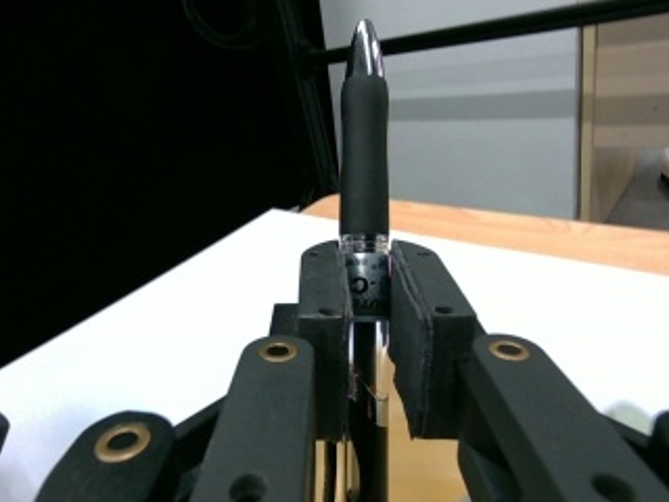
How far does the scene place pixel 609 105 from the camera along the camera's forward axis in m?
1.17

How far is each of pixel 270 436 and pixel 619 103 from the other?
4.522ft

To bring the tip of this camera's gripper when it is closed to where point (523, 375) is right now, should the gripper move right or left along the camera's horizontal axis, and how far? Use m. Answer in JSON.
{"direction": "right", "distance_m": 0.020}

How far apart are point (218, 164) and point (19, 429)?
3.760ft

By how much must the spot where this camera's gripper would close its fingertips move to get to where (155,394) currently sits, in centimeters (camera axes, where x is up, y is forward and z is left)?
(-8.7, 18.1, 12.3)

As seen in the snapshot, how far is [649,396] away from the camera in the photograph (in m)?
0.21

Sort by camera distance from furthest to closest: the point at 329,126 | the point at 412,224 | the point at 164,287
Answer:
1. the point at 329,126
2. the point at 412,224
3. the point at 164,287

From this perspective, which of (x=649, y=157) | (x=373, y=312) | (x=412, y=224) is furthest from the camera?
(x=649, y=157)

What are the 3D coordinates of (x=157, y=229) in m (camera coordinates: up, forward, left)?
(0.061, 1.242, 0.487)

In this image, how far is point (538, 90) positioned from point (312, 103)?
2.119 feet

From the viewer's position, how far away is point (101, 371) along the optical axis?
0.33 meters

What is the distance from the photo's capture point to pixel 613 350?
243mm

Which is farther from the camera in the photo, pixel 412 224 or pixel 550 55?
pixel 550 55

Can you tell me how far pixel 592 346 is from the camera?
0.816 feet

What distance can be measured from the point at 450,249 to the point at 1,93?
1.02 m

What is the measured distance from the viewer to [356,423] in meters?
0.09

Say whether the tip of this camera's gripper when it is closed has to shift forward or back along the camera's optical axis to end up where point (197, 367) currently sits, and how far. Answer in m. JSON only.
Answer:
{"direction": "forward", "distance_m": 0.196}

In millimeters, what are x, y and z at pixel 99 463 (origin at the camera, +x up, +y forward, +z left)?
(-24, 50, 27)

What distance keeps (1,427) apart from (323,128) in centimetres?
132.9

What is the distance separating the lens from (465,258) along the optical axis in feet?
1.17

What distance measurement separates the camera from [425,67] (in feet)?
4.54

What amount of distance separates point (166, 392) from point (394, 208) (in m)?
0.32

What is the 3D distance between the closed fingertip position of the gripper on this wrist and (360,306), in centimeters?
1.5

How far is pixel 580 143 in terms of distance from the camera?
1.25 meters

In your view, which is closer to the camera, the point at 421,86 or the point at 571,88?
the point at 571,88

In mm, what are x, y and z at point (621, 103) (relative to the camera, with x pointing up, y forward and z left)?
(372, 1152, -725)

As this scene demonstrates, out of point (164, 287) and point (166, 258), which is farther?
point (166, 258)
